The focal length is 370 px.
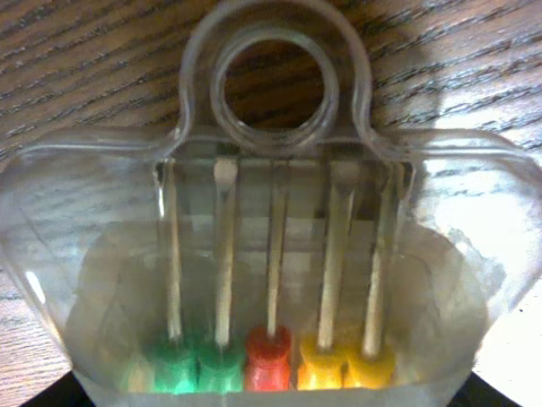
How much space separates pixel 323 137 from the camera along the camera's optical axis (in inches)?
2.53

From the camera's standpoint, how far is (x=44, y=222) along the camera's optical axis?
0.079 m

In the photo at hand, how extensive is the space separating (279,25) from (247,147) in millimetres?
20

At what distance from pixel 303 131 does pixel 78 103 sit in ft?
0.133

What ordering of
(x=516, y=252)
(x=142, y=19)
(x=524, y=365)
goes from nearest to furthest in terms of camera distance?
(x=142, y=19) → (x=516, y=252) → (x=524, y=365)

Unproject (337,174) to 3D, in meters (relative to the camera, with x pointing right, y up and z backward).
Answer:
(0.012, 0.005, -0.067)

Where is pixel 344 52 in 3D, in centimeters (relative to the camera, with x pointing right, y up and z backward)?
(1.2, 2.4, -5.8)

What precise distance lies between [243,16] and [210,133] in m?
0.020

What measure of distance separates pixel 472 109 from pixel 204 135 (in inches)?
1.82

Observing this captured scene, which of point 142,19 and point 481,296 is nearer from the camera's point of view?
point 142,19

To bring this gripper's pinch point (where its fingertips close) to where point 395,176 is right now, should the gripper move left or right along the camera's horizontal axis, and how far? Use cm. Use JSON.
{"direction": "right", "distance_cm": 2.4}

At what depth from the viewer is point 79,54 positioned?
0.060 metres

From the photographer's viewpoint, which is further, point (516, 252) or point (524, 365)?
point (524, 365)

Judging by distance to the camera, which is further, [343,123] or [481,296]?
[481,296]

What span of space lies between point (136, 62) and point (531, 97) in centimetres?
6.6

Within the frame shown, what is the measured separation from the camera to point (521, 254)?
0.079m

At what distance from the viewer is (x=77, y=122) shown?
0.067 metres

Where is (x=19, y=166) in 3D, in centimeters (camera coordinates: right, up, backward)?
(-5.1, 0.7, -7.3)

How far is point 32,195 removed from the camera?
0.076 m

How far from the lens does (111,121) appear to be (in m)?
0.067

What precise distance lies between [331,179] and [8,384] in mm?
136

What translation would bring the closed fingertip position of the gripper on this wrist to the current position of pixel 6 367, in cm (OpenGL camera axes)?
(-8.7, -2.0, -2.5)

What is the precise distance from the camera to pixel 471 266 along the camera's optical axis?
8.1 cm

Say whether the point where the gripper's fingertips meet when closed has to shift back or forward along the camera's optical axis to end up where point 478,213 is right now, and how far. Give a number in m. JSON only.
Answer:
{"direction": "back", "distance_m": 0.022}

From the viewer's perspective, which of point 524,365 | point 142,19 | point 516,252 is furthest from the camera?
point 524,365

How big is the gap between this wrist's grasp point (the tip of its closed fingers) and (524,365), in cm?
7.4

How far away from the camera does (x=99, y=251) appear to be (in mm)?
83
